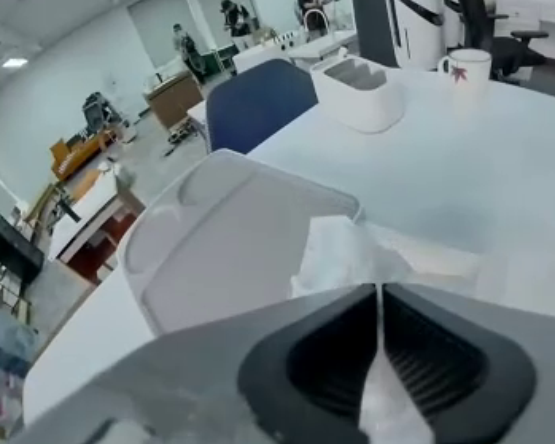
What depth does the camera see the mug at (466, 67) at, in centimeters? No need to be exact. Reply in plain English. Approximately 24 cm.
Let me know the depth of the spot at pixel (552, 109). Measure in centimeters. No need to be exact. Reply in plain English. Around 20 cm.
From the camera, how far is the spot at pixel (554, 19), in centimeters? No need to be exact. Reply in plain English. 53 cm or so.
Give me the direct distance from the spot at pixel (446, 116) to the mug at (466, 67). Measure in centimeters. No need to be exact. Reply in plain English. Looks like 9 cm.
Quick one: depth of the spot at pixel (446, 116), in centimeters? No need to be exact. Reply in plain English. The camera is 31 cm from the spot at pixel (446, 116).
What is the depth value of the spot at pixel (240, 19), in centimeters? No need to be exact. Reply in plain English. About 344 cm from the camera.
